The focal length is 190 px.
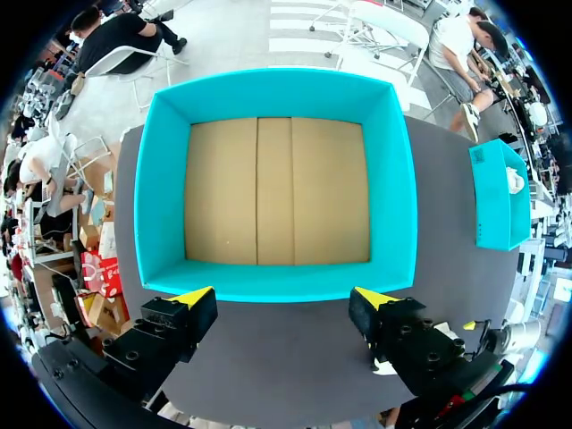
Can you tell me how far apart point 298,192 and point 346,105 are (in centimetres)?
18.2

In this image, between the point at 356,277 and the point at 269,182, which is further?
the point at 269,182

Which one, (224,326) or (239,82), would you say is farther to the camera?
(224,326)

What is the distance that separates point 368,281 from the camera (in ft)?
0.75

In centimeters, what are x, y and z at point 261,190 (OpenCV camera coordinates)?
(-4.1, -5.0, 33.3)

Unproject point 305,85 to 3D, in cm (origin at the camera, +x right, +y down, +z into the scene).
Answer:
(3.1, -20.0, 23.1)

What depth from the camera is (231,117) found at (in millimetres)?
324

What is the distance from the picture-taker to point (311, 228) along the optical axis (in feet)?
1.09

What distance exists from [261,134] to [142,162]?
218 millimetres

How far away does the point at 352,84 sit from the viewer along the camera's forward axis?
215mm

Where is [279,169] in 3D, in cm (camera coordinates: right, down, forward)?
(-0.9, -8.9, 33.3)

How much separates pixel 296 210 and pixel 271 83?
0.22m

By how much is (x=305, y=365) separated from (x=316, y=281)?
269mm

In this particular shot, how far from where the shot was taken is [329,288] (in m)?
0.22

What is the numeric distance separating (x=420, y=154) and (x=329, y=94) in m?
0.27

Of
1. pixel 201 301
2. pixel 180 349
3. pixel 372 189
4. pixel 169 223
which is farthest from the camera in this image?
pixel 372 189

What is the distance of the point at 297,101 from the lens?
277 millimetres

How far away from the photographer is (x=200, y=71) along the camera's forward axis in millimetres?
1076

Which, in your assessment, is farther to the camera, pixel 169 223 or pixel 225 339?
pixel 225 339

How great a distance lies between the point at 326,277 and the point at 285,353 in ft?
0.76

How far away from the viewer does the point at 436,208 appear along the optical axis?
342 mm

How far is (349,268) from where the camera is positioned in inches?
11.75

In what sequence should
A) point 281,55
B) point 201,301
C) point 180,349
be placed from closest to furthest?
point 180,349, point 201,301, point 281,55
